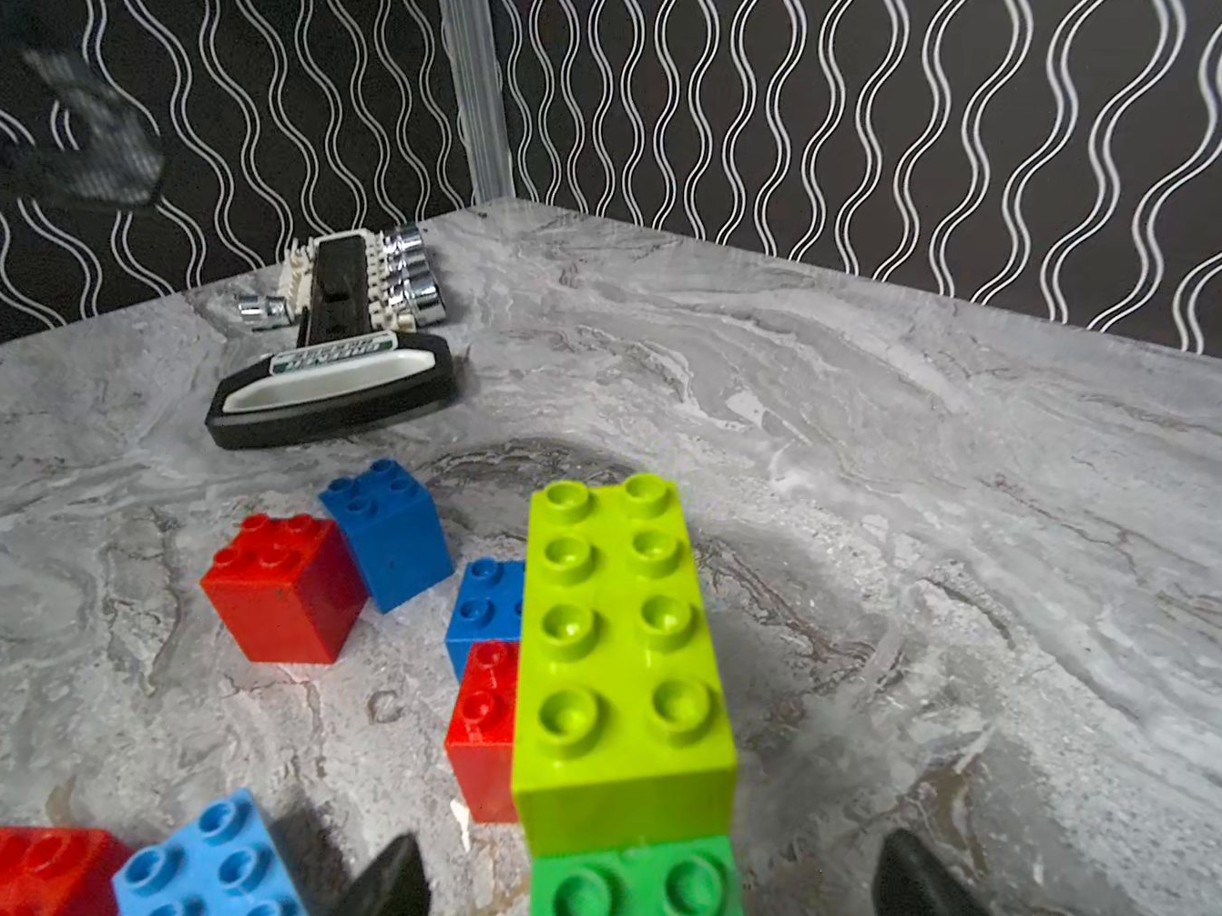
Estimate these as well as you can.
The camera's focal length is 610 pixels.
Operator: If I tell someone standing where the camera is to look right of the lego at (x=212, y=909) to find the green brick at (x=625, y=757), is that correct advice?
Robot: yes
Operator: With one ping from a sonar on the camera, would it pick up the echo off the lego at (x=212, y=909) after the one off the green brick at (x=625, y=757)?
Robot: yes
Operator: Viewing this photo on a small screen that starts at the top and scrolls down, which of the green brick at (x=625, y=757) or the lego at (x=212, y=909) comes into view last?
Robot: the lego
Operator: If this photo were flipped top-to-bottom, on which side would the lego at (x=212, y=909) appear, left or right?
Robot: left
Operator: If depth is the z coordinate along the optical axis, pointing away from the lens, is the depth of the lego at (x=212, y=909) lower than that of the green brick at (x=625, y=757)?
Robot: no
